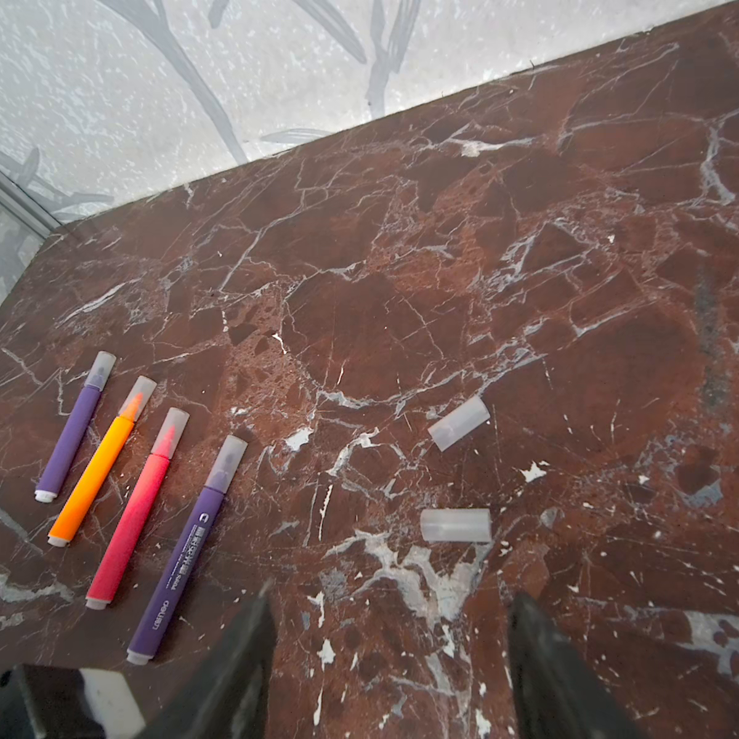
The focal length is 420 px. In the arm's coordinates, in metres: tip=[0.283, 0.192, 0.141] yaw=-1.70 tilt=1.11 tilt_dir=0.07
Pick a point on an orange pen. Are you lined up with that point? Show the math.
Orange pen: pixel (64, 529)
Where the gripper would land if lowered vertically: (490, 647)
Offset right in the image ≈ -0.307 m
Offset up in the image ≈ 0.075 m
Image right, in the arm's axes = (cos(yaw), sin(yaw)) = (cos(-1.70), sin(-1.70)) = (-0.129, -0.992)
Image up, in the arm's axes = (-sin(yaw), cos(yaw)) = (0.992, -0.129)
Move = offset right * image right + offset up * image up = -0.307 * (-0.129, -0.992) + 0.075 * (0.992, -0.129) = (0.114, 0.295) m
New position = tip + move = (0.283, 0.192) + (0.114, 0.295) = (0.397, 0.487) m
Distance to move = sqrt(0.114^2 + 0.295^2) = 0.316 m
Lined up (within 0.02 m)? 0.316 >= 0.02, so no
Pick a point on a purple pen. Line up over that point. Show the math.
Purple pen: pixel (159, 614)
Where the gripper would land if lowered vertically: (490, 647)
Offset right in the image ≈ -0.195 m
Offset up in the image ≈ 0.018 m
Image right, in the arm's axes = (cos(yaw), sin(yaw)) = (cos(-1.70), sin(-1.70)) = (-0.129, -0.992)
Image up, in the arm's axes = (-sin(yaw), cos(yaw)) = (0.992, -0.129)
Move = offset right * image right + offset up * image up = -0.195 * (-0.129, -0.992) + 0.018 * (0.992, -0.129) = (0.043, 0.191) m
New position = tip + move = (0.283, 0.192) + (0.043, 0.191) = (0.326, 0.383) m
Distance to move = sqrt(0.043^2 + 0.191^2) = 0.196 m
Lined up before moving (within 0.02 m)? 0.196 >= 0.02, so no
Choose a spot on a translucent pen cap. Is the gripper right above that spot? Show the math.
Translucent pen cap: pixel (233, 450)
Where the gripper would land if lowered vertically: (490, 647)
Offset right in the image ≈ -0.164 m
Offset up in the image ≈ 0.114 m
Image right, in the arm's axes = (cos(yaw), sin(yaw)) = (cos(-1.70), sin(-1.70)) = (-0.129, -0.992)
Image up, in the arm's axes = (-sin(yaw), cos(yaw)) = (0.992, -0.129)
Move = offset right * image right + offset up * image up = -0.164 * (-0.129, -0.992) + 0.114 * (0.992, -0.129) = (0.134, 0.148) m
New position = tip + move = (0.283, 0.192) + (0.134, 0.148) = (0.417, 0.340) m
Distance to move = sqrt(0.134^2 + 0.148^2) = 0.200 m
Lined up (within 0.02 m)? 0.200 >= 0.02, so no
